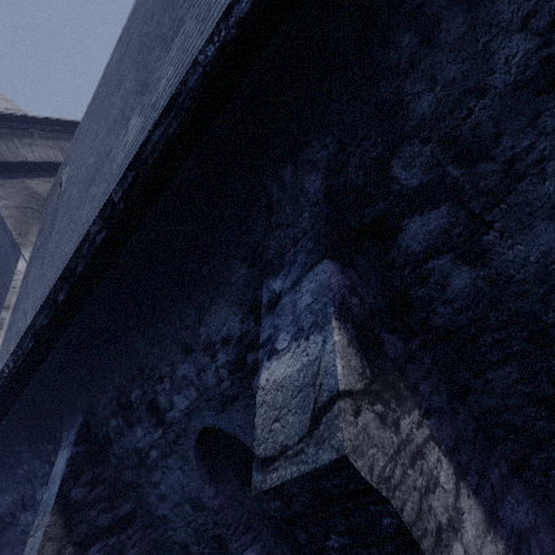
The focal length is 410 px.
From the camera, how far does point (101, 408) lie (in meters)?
5.05

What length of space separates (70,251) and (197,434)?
2.91 metres

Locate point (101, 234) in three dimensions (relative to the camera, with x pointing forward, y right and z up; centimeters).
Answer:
(338, -141, 35)

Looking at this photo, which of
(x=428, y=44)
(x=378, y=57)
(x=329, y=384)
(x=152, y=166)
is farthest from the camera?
(x=152, y=166)

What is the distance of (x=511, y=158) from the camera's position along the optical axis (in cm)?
208

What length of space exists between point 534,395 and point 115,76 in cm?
806

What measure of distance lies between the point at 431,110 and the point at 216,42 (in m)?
1.29

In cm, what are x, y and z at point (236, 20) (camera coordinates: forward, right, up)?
(227, -23, 144)

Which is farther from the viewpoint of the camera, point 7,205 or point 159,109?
point 7,205

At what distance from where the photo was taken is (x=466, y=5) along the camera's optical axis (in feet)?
6.65

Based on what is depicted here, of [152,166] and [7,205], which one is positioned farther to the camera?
[7,205]

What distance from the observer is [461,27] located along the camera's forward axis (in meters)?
2.06

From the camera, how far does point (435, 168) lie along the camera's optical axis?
2300 millimetres

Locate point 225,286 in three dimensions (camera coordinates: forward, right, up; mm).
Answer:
(3442, -421, -68)

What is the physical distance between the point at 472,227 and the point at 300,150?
1.20 m

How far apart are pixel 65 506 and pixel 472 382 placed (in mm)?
4554

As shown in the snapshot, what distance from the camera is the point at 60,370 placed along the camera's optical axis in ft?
17.8

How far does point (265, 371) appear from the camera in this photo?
8.26 feet

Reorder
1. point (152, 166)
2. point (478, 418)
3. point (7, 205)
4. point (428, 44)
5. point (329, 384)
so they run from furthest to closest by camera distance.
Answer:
point (7, 205) > point (152, 166) > point (478, 418) > point (428, 44) > point (329, 384)

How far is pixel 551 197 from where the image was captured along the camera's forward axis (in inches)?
79.6

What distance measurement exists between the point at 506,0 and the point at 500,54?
243mm

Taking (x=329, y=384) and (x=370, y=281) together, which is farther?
(x=370, y=281)

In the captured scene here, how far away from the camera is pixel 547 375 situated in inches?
88.0
